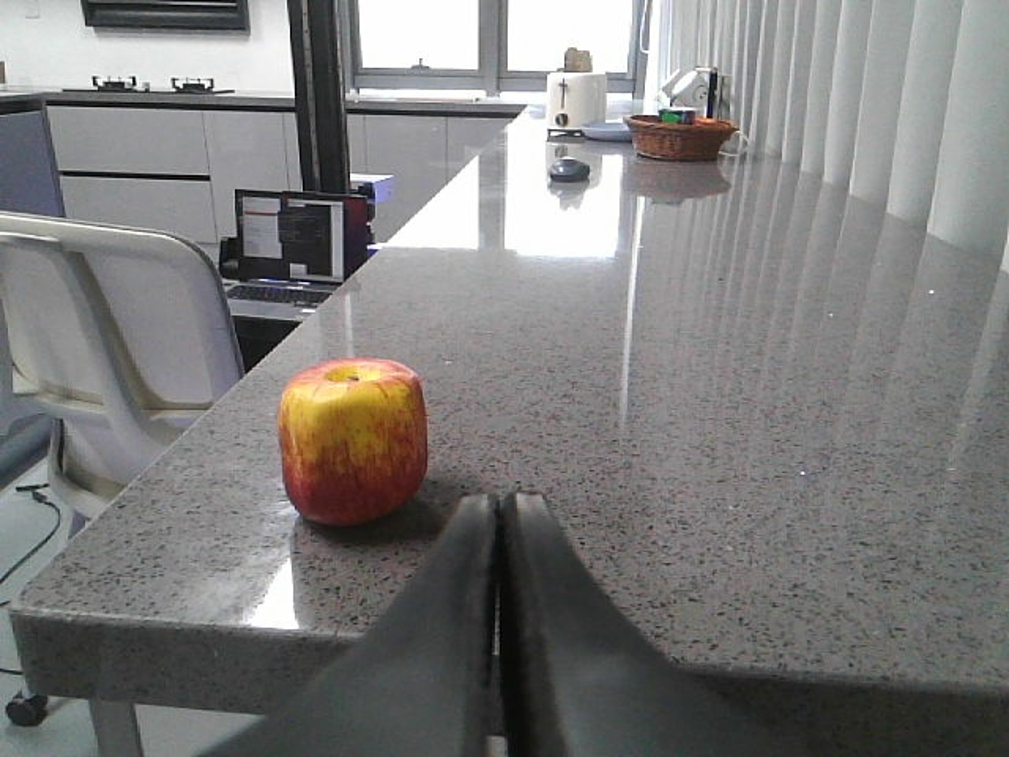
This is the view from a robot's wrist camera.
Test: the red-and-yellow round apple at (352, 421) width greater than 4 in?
no

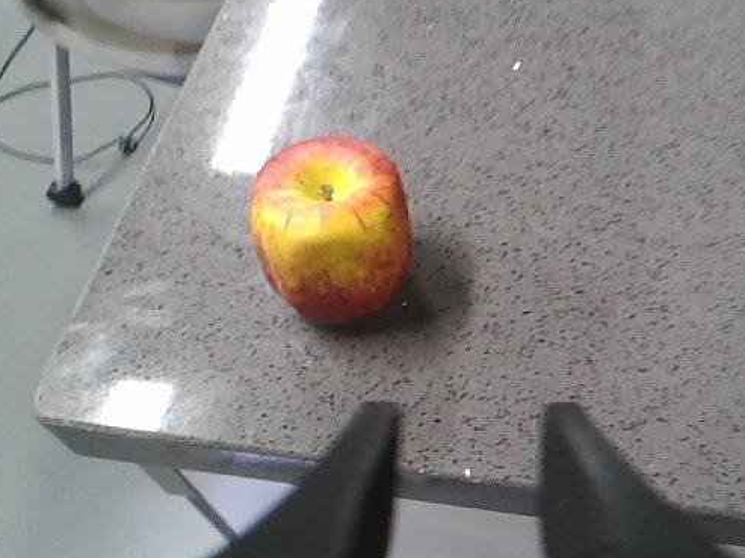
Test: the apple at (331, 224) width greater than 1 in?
yes

